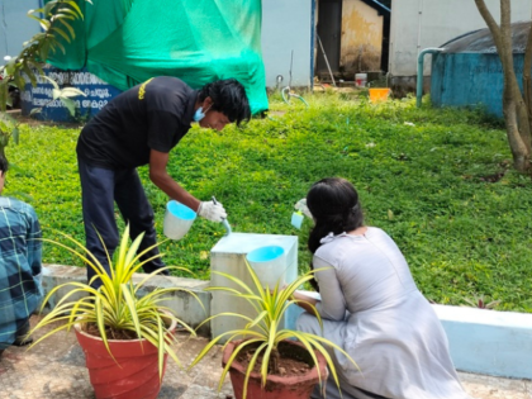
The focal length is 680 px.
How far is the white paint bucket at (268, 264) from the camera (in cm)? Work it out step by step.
Opposite edges: (269, 245), (270, 289)
Real size ≈ 23.0 cm
Apparent size = √((270 − 269)² + (289 − 245)²) = 44 px
Depth = focal length × real size / apparent size = 680 × 23.0 / 44 = 355.5 cm
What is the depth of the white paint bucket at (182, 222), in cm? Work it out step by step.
Opposite edges: (184, 204), (166, 237)
Real size ≈ 22.2 cm
Apparent size = √((184 − 166)² + (237 − 204)²) = 38 px
Depth = focal length × real size / apparent size = 680 × 22.2 / 38 = 397.3 cm
